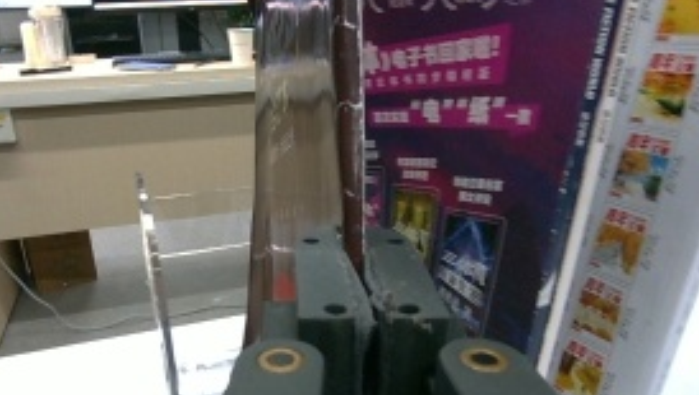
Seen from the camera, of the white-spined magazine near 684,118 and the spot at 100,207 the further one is the spot at 100,207.
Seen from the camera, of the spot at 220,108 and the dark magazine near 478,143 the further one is the spot at 220,108.
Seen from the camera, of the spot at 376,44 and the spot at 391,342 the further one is the spot at 376,44.
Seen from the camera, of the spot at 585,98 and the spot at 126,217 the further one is the spot at 126,217.
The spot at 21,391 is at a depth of 34.7 cm.
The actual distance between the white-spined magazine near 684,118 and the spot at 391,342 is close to 22.8 cm.
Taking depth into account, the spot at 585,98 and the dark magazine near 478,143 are 5.5 cm apart.
